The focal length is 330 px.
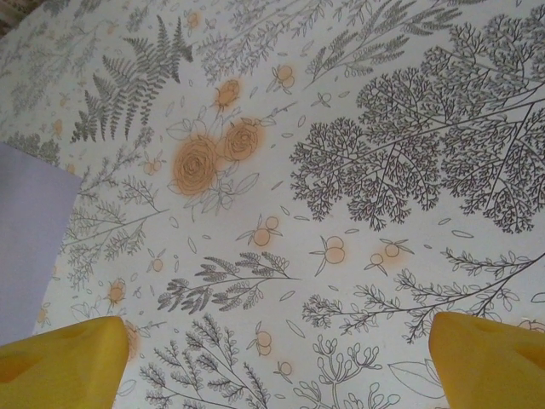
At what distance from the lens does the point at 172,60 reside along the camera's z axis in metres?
0.27

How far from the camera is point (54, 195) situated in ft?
1.05

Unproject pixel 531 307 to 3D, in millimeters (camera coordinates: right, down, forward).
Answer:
(110, 44, 141)

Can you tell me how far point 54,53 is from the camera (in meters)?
0.36

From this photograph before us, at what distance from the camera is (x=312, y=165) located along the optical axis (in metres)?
0.20

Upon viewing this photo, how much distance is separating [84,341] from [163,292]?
169mm

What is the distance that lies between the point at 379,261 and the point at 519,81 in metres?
0.11

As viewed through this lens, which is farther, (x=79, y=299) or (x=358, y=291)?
(x=79, y=299)

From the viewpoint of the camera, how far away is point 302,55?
21.3 cm

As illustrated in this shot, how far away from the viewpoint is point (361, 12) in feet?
0.65

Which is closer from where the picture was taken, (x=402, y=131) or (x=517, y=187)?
(x=517, y=187)

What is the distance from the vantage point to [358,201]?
7.18 inches

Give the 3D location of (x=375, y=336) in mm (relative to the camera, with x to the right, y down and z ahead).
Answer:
(51, 67, 168)

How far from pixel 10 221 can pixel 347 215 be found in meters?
0.36

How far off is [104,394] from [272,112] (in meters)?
0.18

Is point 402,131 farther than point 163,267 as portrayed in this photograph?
No

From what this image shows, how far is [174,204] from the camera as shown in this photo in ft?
0.80

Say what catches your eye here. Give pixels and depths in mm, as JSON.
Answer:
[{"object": "sheet", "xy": [25, 226], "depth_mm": 336}]
